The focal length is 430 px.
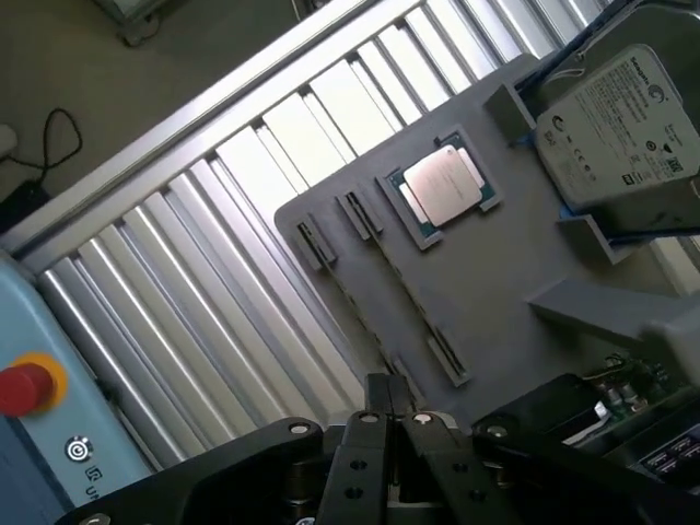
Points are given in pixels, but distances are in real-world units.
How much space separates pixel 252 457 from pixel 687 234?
0.223 metres

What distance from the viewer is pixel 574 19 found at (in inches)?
11.51

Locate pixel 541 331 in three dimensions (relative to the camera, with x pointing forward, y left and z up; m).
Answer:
(0.293, -0.132, -0.044)

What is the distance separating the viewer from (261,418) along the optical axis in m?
0.309

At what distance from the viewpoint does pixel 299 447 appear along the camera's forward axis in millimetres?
100

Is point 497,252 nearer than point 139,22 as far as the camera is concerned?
Yes

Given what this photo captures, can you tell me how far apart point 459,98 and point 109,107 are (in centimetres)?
112.9

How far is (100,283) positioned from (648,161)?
343mm

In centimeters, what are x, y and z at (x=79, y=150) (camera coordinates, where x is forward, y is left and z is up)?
(112.4, 71.2, 31.0)

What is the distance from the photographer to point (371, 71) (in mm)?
297

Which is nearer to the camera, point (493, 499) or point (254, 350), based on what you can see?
point (493, 499)

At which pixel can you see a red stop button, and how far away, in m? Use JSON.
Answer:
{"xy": [22, 385], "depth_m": 0.256}

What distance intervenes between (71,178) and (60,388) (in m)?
1.066

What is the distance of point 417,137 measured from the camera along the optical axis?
0.953 feet

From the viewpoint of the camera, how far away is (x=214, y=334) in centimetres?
30.8

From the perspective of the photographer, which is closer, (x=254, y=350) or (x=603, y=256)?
(x=603, y=256)

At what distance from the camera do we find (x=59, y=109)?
3.679 ft

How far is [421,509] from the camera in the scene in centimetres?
7.8
